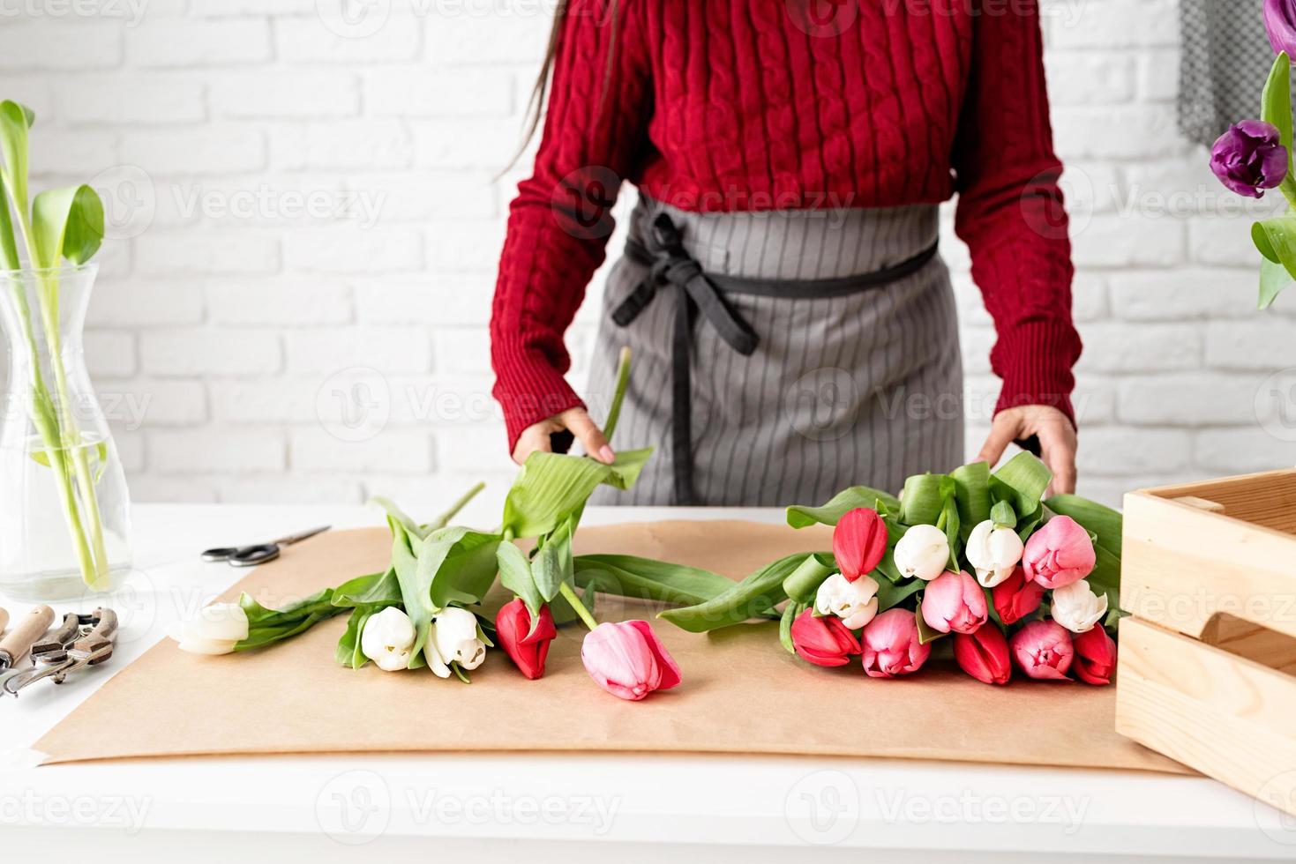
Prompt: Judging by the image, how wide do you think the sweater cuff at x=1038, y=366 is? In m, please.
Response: 0.082 m

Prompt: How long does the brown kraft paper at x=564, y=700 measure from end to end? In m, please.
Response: 0.823 m

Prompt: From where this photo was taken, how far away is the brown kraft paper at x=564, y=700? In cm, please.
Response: 131.3 cm

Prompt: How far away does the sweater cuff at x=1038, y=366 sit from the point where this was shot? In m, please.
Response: 1.736 m

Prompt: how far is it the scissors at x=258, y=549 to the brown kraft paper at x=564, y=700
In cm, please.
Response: 44.9 cm

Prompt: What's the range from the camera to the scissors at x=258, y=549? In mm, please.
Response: 1641 mm

